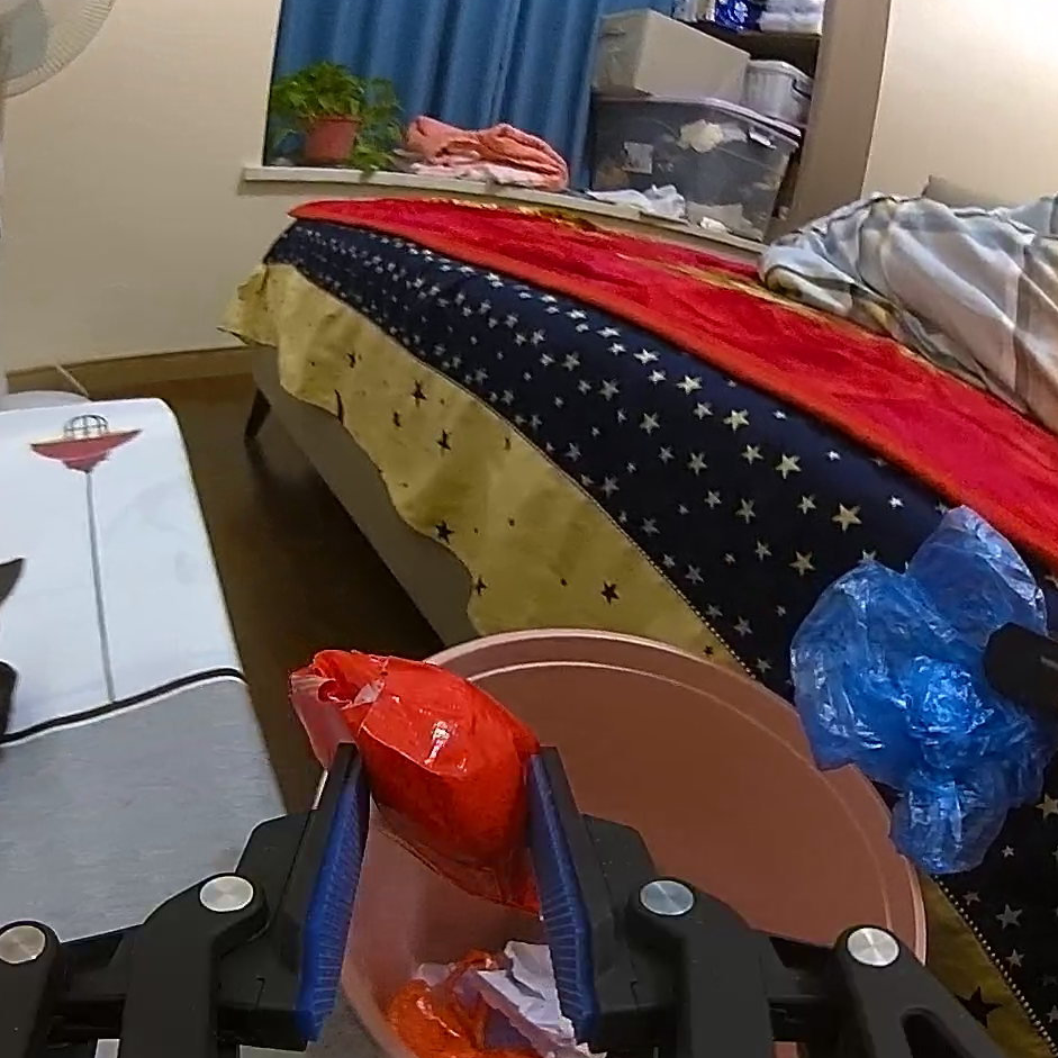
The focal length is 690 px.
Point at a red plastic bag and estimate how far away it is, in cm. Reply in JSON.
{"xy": [446, 753], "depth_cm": 10.7}
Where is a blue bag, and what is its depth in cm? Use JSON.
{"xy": [896, 698], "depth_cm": 14.1}
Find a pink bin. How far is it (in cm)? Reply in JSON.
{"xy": [671, 743], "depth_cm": 34.0}
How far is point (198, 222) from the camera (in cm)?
127.8
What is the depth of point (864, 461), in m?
0.27
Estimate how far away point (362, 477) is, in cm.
73.6
